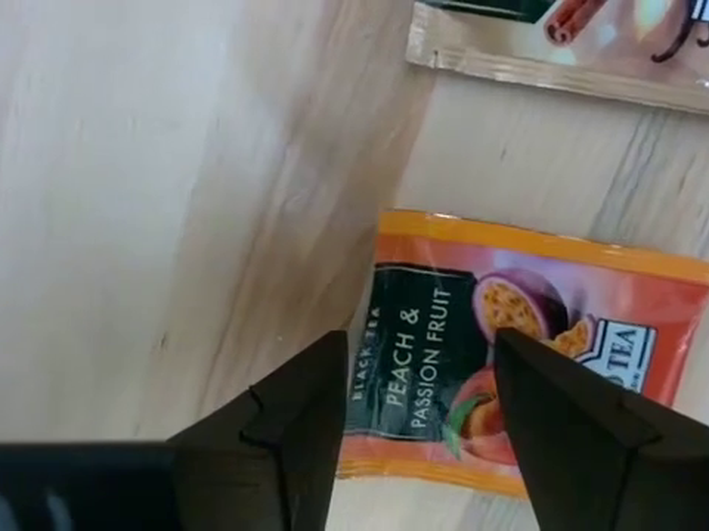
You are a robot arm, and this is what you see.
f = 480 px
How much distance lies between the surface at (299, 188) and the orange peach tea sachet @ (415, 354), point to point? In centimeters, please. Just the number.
4.4
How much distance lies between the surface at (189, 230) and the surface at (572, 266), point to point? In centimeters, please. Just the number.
8.3
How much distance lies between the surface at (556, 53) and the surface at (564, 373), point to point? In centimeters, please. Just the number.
6.2
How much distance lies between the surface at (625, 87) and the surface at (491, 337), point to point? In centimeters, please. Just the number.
5.7
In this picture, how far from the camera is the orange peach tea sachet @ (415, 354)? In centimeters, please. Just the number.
10.3
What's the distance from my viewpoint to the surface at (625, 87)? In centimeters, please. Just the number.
9.2
